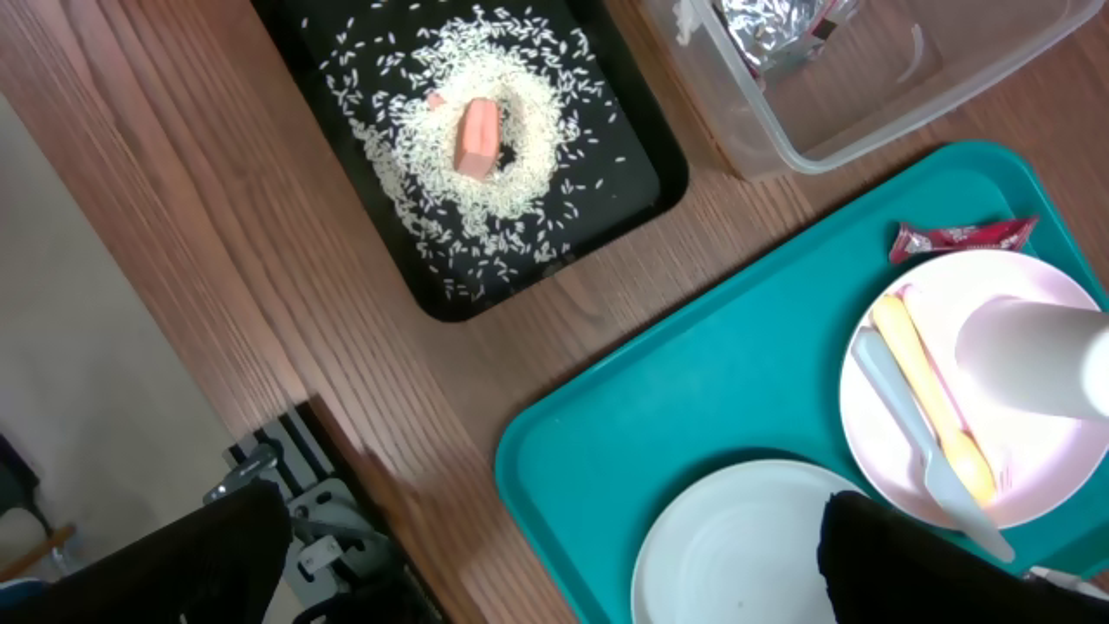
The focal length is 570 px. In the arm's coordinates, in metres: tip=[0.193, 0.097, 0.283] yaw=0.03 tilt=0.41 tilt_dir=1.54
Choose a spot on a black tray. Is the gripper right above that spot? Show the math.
Black tray: at (642, 189)
Going straight down, the gripper lands at: (543, 344)
Error right in the picture ≈ 0.064 m
Error up in the picture ≈ 0.106 m
Picture right, in the arm's axes = (cos(yaw), sin(yaw)) = (cos(0.03), sin(0.03)) = (1.000, 0.030)
Picture up, in the arm's axes = (-sin(yaw), cos(yaw)) = (-0.030, 1.000)
Move = error right * picture right + error up * picture up = 0.064 * (1.000, 0.030) + 0.106 * (-0.030, 1.000) = (0.061, 0.108) m
Target = tip + move = (0.193, 0.097) + (0.061, 0.108) = (0.254, 0.205) m
Distance to move = sqrt(0.061^2 + 0.108^2) = 0.124 m
Lined up (within 0.02 m)? 0.124 >= 0.02, so no
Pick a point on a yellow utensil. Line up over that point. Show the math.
Yellow utensil: at (891, 318)
Going straight down, the gripper lands at: (543, 344)
Error right in the picture ≈ 0.229 m
Error up in the picture ≈ 0.022 m
Picture right, in the arm's axes = (cos(yaw), sin(yaw)) = (cos(0.03), sin(0.03)) = (1.000, 0.030)
Picture up, in the arm's axes = (-sin(yaw), cos(yaw)) = (-0.030, 1.000)
Move = error right * picture right + error up * picture up = 0.229 * (1.000, 0.030) + 0.022 * (-0.030, 1.000) = (0.228, 0.029) m
Target = tip + move = (0.193, 0.097) + (0.228, 0.029) = (0.421, 0.126) m
Distance to move = sqrt(0.228^2 + 0.029^2) = 0.230 m
Lined up before the move (within 0.02 m)? 0.230 >= 0.02, so no
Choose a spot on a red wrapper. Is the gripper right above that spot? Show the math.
Red wrapper: at (1002, 234)
Going straight down, the gripper lands at: (543, 344)
Error right in the picture ≈ 0.299 m
Error up in the picture ≈ 0.078 m
Picture right, in the arm's axes = (cos(yaw), sin(yaw)) = (cos(0.03), sin(0.03)) = (1.000, 0.030)
Picture up, in the arm's axes = (-sin(yaw), cos(yaw)) = (-0.030, 1.000)
Move = error right * picture right + error up * picture up = 0.299 * (1.000, 0.030) + 0.078 * (-0.030, 1.000) = (0.297, 0.087) m
Target = tip + move = (0.193, 0.097) + (0.297, 0.087) = (0.490, 0.184) m
Distance to move = sqrt(0.297^2 + 0.087^2) = 0.309 m
Lined up (within 0.02 m)? 0.309 >= 0.02, so no
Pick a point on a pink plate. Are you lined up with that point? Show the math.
Pink plate: at (1045, 449)
Going straight down, the gripper lands at: (543, 344)
Error right in the picture ≈ 0.343 m
Error up in the picture ≈ -0.066 m
Picture right, in the arm's axes = (cos(yaw), sin(yaw)) = (cos(0.03), sin(0.03)) = (1.000, 0.030)
Picture up, in the arm's axes = (-sin(yaw), cos(yaw)) = (-0.030, 1.000)
Move = error right * picture right + error up * picture up = 0.343 * (1.000, 0.030) + (-0.066) * (-0.030, 1.000) = (0.345, -0.056) m
Target = tip + move = (0.193, 0.097) + (0.345, -0.056) = (0.538, 0.041) m
Distance to move = sqrt(0.345^2 + (-0.056)^2) = 0.350 m
Lined up (within 0.02 m)? 0.350 >= 0.02, so no
